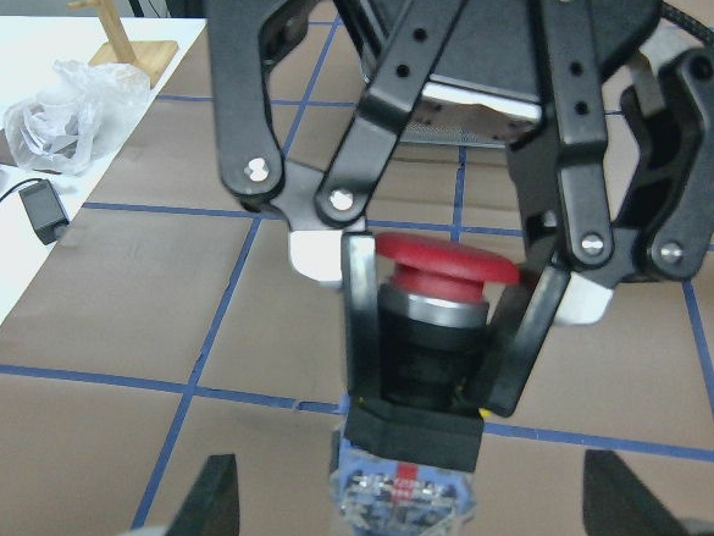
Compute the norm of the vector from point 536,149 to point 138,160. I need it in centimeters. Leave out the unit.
72.9
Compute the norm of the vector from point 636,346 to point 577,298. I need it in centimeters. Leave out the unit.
44.7
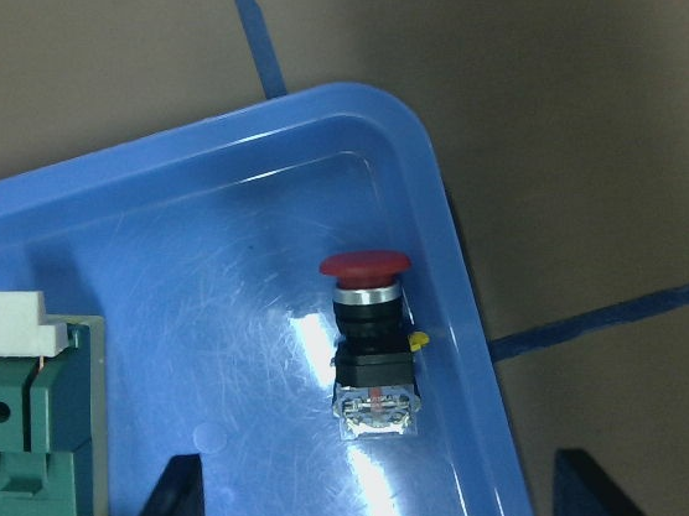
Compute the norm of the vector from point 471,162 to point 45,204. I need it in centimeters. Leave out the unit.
18.4
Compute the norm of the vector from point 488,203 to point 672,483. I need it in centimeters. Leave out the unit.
15.6
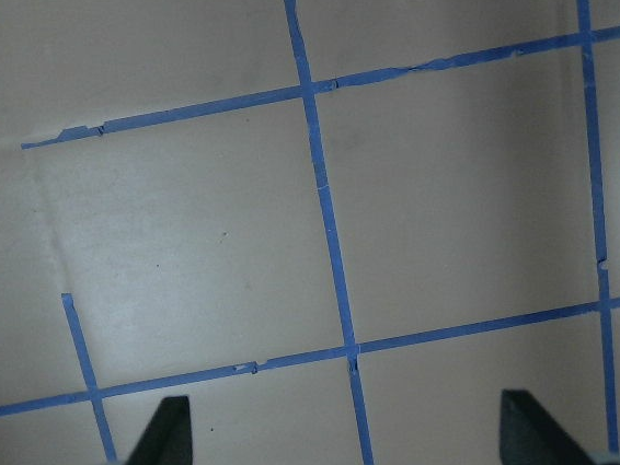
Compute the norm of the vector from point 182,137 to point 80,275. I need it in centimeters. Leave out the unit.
15.6
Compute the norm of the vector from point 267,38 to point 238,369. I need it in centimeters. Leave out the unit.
29.7
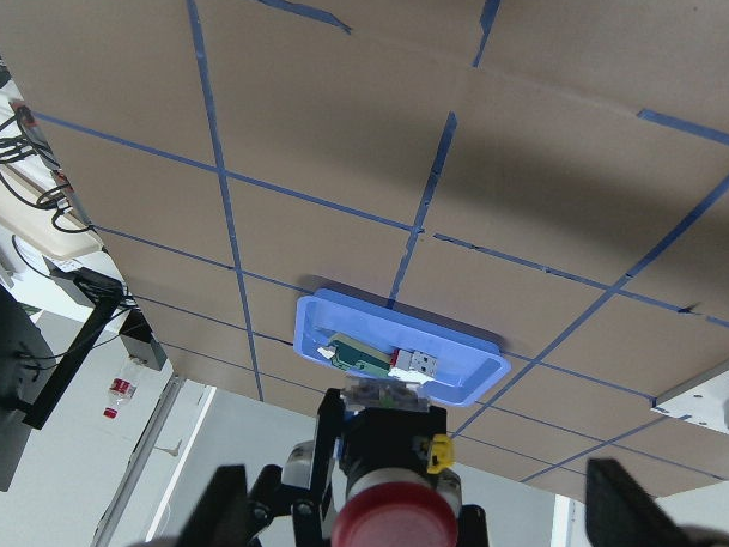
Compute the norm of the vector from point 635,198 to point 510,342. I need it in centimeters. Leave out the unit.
35.2
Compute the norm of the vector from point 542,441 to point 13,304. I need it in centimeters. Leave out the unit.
111.5
